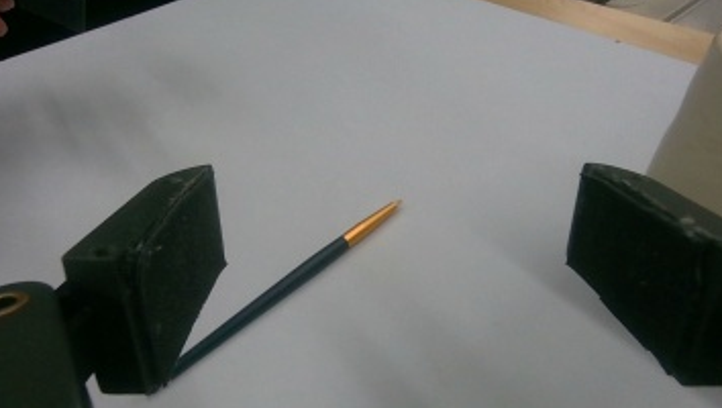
1. How distant is point (54, 309) from point (659, 231) (inches)?
The estimated distance from point (54, 309) to point (659, 231) is 3.8 inches.
2. point (54, 309) vs point (521, 62), which is further away
Of point (54, 309) and point (521, 62), the one with the larger depth is point (521, 62).
3. Not the pixel distance, the real one: how far is point (470, 56) from point (521, 213) (inches)?
The vector from point (470, 56) to point (521, 213) has a length of 6.7 inches.
